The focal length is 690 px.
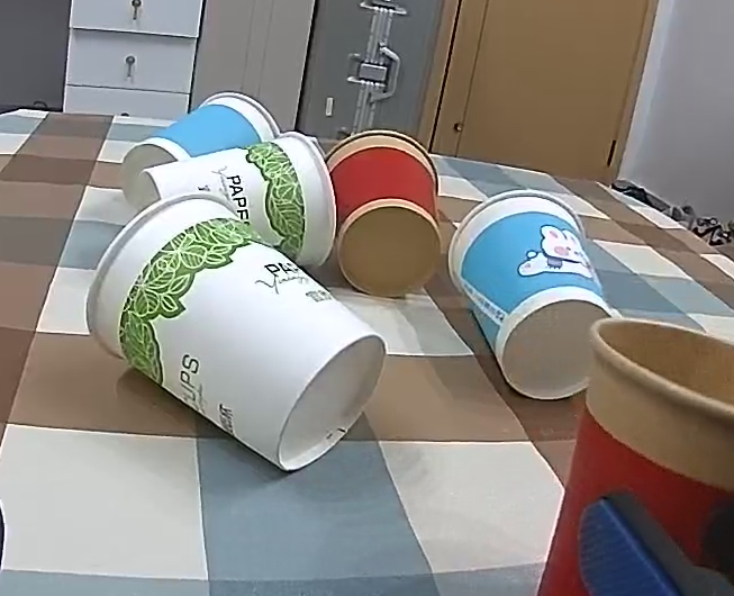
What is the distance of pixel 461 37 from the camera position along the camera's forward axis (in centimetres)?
240.3

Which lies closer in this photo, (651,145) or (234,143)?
(234,143)

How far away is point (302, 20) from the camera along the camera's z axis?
183.8cm

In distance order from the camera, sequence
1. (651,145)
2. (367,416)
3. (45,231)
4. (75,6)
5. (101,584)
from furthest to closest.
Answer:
(651,145) → (75,6) → (45,231) → (367,416) → (101,584)

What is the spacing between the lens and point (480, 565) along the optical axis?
21.8 cm

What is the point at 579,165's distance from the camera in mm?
2776

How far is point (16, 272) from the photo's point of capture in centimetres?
33.4

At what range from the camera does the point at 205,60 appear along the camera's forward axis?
1873 mm

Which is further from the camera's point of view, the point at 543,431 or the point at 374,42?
the point at 374,42

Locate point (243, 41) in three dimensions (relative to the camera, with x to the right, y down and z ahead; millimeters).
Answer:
(-340, -732, 1850)

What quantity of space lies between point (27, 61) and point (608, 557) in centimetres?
238.2

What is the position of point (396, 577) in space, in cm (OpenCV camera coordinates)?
(1.1, 8.8, 20.6)

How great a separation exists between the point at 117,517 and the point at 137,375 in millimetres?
86

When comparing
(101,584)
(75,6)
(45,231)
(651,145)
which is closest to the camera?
(101,584)

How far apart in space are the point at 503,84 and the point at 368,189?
2303 millimetres

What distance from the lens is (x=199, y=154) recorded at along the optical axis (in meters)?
0.408

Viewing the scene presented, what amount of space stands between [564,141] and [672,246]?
2.232 meters

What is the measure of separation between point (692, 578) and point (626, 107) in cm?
292.4

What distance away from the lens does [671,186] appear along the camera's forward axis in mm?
2736

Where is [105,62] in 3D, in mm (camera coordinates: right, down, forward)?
(-785, -726, 1917)

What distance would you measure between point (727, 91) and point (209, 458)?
277.1 centimetres

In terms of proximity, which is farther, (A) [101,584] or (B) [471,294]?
(B) [471,294]

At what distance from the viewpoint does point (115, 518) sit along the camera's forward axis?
0.200 meters
